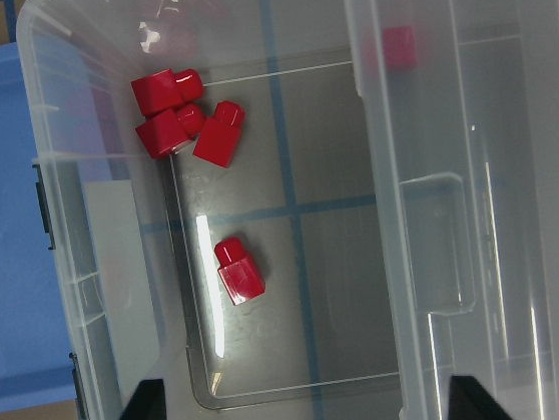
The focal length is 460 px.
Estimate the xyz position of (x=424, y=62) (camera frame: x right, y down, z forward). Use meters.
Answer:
(0.089, -0.090, 0.289)

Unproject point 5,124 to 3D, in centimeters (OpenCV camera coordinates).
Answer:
(-26.2, -8.1, 43.9)

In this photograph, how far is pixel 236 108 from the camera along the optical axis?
0.413 meters

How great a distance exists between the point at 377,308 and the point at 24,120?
0.384 m

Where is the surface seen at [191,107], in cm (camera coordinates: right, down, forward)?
(-7.7, -9.0, 40.9)

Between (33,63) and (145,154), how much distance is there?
14.7 centimetres

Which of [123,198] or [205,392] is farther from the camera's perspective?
[205,392]

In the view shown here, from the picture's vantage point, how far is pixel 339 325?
458 mm

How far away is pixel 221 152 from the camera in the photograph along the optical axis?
0.413 metres

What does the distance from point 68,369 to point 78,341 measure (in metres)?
0.205

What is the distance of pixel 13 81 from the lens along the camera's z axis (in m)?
0.431

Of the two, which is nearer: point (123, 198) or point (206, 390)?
point (123, 198)

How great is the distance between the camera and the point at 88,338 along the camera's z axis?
287 millimetres

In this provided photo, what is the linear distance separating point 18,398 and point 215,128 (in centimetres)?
32.7

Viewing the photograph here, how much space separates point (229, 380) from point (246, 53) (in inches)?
12.31

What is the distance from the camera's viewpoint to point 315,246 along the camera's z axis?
451mm

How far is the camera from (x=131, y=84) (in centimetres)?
39.6

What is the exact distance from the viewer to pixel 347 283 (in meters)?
0.454

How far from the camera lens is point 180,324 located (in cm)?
44.6

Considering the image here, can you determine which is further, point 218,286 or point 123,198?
point 218,286

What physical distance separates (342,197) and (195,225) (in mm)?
143
